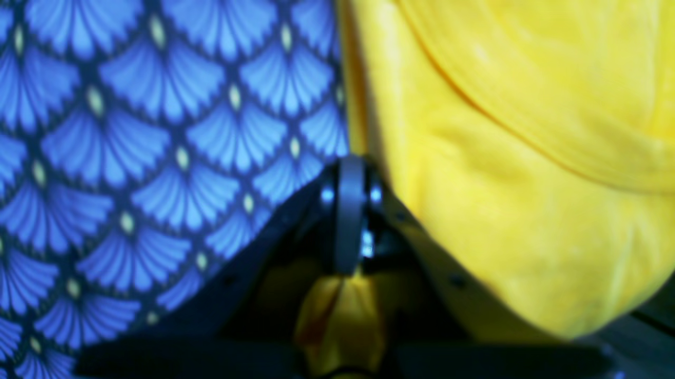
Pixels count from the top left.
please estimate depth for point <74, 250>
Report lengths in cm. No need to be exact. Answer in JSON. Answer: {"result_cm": 9}
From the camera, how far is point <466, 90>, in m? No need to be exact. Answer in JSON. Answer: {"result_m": 0.12}
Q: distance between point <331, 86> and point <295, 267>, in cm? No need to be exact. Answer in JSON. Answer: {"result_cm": 7}
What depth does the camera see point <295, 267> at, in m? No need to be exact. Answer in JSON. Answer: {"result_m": 0.08}
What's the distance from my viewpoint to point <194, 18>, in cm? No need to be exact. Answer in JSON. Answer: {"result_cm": 9}
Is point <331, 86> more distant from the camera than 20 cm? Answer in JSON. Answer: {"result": false}
